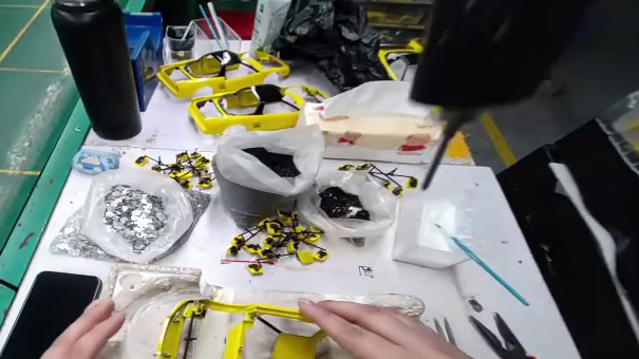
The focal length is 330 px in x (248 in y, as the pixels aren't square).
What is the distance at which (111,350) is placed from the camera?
0.21 m

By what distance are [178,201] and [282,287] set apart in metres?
0.18

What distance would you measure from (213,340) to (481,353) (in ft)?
0.93

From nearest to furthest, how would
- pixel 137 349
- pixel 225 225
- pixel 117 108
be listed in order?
pixel 137 349, pixel 225 225, pixel 117 108

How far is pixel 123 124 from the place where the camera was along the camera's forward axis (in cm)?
50.1

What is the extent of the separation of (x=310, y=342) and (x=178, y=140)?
17.22 inches

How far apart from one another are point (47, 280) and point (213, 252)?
0.660 feet

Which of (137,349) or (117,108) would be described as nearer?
(137,349)

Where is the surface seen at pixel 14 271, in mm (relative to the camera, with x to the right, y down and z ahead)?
(-339, 122, 282)

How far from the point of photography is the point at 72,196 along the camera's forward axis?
1.262 feet

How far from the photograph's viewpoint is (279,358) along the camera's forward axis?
27.3cm

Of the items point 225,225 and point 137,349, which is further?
point 225,225

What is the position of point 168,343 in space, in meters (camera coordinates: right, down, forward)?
(-0.105, 0.164, 0.214)

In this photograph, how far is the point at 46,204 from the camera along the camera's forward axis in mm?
371

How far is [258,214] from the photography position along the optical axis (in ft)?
1.41

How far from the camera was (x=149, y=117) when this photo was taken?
1.905 ft

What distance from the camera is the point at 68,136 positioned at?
49.4cm

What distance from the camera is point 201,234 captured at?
0.40 metres

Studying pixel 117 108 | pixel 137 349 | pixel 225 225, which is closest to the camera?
pixel 137 349

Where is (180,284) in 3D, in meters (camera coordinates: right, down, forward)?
(-0.123, 0.127, 0.290)

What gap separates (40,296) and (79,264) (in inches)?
2.50

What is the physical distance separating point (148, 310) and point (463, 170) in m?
0.53
